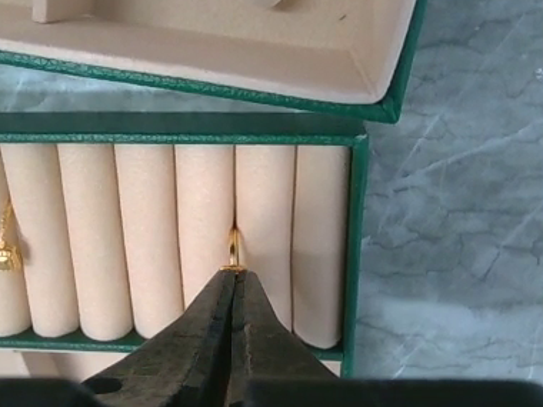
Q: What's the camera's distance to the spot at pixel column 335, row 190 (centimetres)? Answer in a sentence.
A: From the lens, the spot at pixel column 335, row 190 is about 14.7 cm away.
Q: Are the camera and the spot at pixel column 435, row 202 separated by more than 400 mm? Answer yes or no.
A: No.
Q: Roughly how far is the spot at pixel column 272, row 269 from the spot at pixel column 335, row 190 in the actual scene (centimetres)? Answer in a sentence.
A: The spot at pixel column 335, row 190 lies at a distance from the spot at pixel column 272, row 269 of about 2.9 cm.
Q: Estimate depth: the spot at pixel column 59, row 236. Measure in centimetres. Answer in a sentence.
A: The z-distance from the camera to the spot at pixel column 59, row 236 is 15.9 cm.
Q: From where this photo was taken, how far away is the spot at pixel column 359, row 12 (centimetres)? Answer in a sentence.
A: The spot at pixel column 359, row 12 appears at a camera distance of 14.5 cm.
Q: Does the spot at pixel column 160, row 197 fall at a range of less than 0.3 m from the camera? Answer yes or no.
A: Yes.
